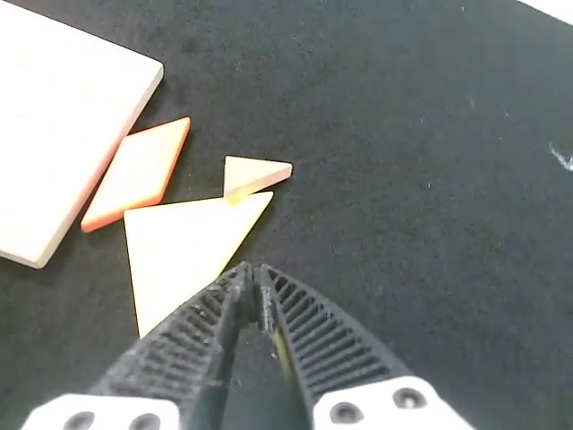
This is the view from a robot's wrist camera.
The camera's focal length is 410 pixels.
Query: Estimate the camera's range to the point at x=281, y=103.
(1) 704 mm
(2) 231 mm
(3) 403 mm
Result: 2
Query: What's the depth to the large yellow triangle at x=183, y=246?
(1) 106 mm
(2) 178 mm
Result: 2
Query: The point at x=431, y=402 or the point at x=455, y=277, farther from camera?
(1) the point at x=455, y=277
(2) the point at x=431, y=402
Result: 1
Query: What's the range from the camera to the point at x=451, y=389?
(1) 374 mm
(2) 186 mm
Result: 2
Query: So how far away from us is the point at x=124, y=376 in this picture?
(1) 84 mm
(2) 41 mm
Result: 1
Query: camera to the point at x=368, y=68 distance pls
(1) 173 mm
(2) 114 mm
(3) 262 mm
(4) 76 mm
Result: 3
Query: Quick check: how far is the point at x=368, y=68 from the large yellow triangle at x=183, y=246?
(1) 282 mm
(2) 167 mm
(3) 99 mm
Result: 2
Query: The point at x=168, y=259 is how far from the camera?
(1) 90 mm
(2) 174 mm
(3) 657 mm
(4) 338 mm
Result: 2
